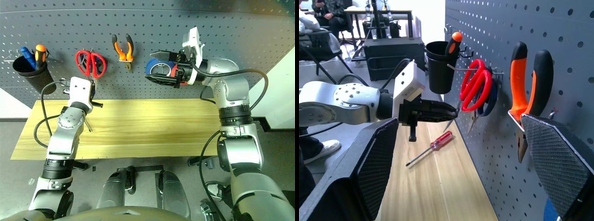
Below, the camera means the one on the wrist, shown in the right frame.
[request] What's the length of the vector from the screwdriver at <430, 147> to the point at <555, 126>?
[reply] 462 mm
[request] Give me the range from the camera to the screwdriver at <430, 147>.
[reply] 519 mm
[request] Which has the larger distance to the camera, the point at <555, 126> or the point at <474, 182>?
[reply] the point at <474, 182>
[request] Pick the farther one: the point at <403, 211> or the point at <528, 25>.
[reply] the point at <403, 211>
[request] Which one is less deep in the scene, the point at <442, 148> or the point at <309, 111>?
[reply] the point at <309, 111>
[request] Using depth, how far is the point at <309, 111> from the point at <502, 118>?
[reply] 324 mm
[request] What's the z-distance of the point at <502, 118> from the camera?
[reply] 325 mm
